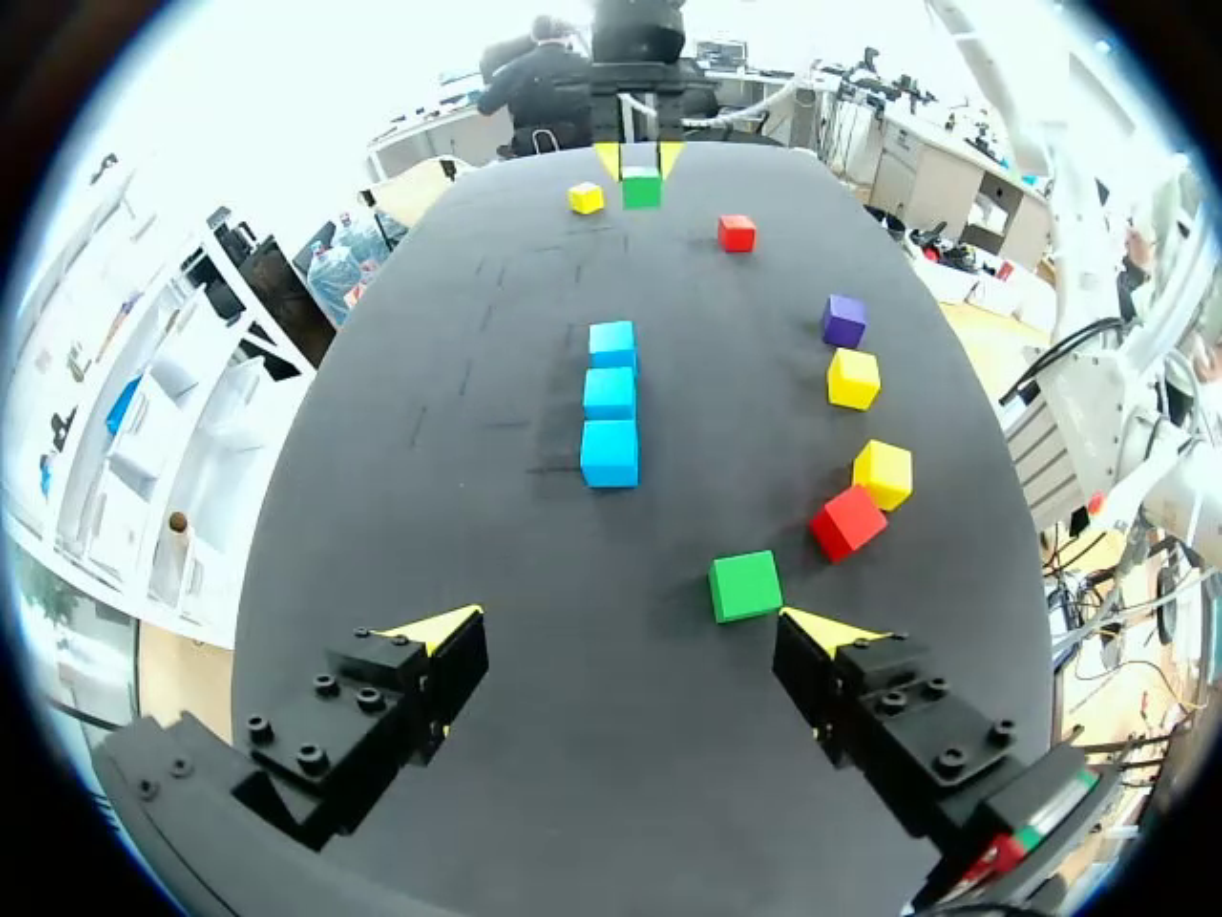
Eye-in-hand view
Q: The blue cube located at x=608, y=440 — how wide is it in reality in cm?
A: Probably around 3.2 centimeters.
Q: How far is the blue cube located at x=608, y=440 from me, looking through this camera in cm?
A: 23.0 centimeters.
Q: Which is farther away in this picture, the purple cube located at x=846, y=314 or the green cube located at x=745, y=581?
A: The farther one is the purple cube.
